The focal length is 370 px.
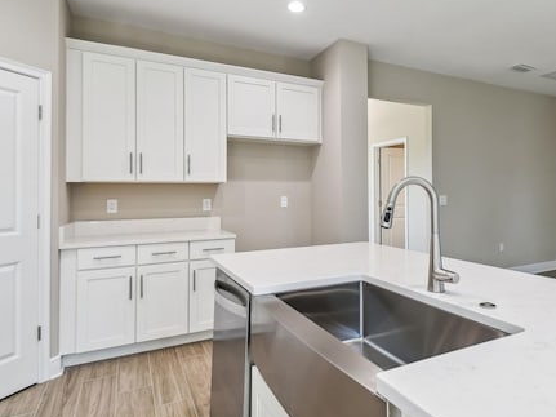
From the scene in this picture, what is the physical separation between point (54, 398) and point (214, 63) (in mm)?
2761

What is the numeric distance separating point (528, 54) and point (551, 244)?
332cm

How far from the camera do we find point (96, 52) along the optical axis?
309cm

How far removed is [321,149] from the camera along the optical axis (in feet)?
12.9

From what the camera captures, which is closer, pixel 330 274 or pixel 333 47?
pixel 330 274

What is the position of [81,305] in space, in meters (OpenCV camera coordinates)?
(-1.40, 0.69, 2.97)

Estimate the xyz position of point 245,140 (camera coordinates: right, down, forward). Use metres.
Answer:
(-0.31, -0.71, 3.84)

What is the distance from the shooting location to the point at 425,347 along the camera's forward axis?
125 centimetres

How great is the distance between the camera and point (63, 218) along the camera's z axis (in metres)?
3.03

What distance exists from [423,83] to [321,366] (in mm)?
4456

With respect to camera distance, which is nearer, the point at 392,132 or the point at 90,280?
the point at 90,280

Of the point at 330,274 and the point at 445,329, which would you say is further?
the point at 330,274

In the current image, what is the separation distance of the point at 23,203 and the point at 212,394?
5.77 feet

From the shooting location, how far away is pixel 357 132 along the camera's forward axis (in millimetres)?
3641

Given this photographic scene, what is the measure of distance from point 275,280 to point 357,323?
432 mm

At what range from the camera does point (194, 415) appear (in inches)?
91.0

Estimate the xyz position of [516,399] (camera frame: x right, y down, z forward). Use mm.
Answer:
(408, 325, 599)

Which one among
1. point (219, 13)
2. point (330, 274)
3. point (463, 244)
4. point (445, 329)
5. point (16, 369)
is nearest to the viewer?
point (445, 329)

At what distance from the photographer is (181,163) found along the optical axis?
3.39 m

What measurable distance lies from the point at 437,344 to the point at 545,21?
341 centimetres

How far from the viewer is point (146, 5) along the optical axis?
10.2 feet

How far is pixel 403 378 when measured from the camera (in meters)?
0.70

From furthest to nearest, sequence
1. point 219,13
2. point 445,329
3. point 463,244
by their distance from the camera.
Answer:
1. point 463,244
2. point 219,13
3. point 445,329
